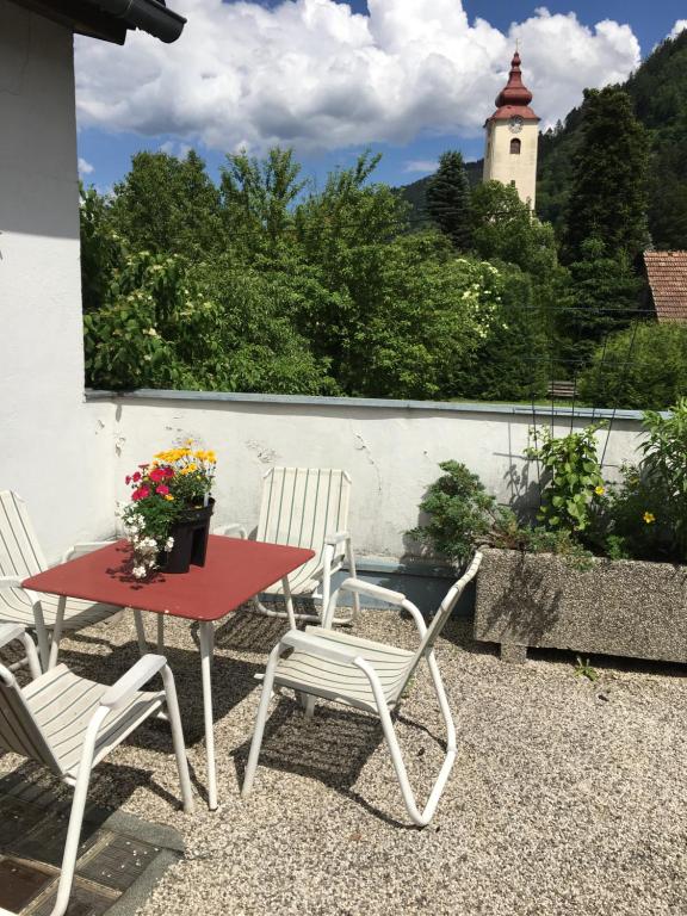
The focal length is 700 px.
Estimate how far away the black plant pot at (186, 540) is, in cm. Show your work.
Edge pixels: (213, 499), (160, 570)
True size ≈ 39.3 cm
Apparent size = √((213 − 160)² + (570 − 499)²) = 89 px
Depth = focal length × true size ÷ apparent size = 700 × 39.3 ÷ 89 = 309.1 cm
